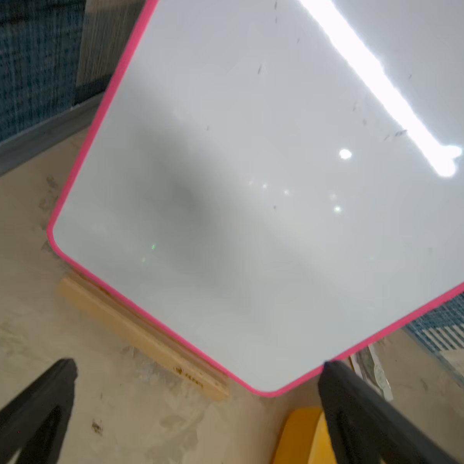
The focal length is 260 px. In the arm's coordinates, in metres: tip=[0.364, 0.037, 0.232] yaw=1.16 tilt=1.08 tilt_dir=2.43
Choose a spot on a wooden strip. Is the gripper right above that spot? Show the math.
Wooden strip: at (141, 333)
Going straight down, the gripper lands at: (99, 385)
Gap right in the picture ≈ 0.019 m
Gap up in the picture ≈ 0.038 m
Picture right, in the arm's axes = (cos(yaw), sin(yaw)) = (cos(1.16), sin(1.16)) = (0.399, 0.917)
Picture up, in the arm's axes = (-sin(yaw), cos(yaw)) = (-0.917, 0.399)
Move = gap right × picture right + gap up × picture up = 0.019 × (0.399, 0.917) + 0.038 × (-0.917, 0.399) = (-0.027, 0.033) m
Target = tip + move = (0.364, 0.037) + (-0.027, 0.033) = (0.337, 0.070) m
Distance to move = √((-0.027)² + 0.033²) = 0.043 m
Lined up (within 0.02 m)? 0.043 ≥ 0.02, so no
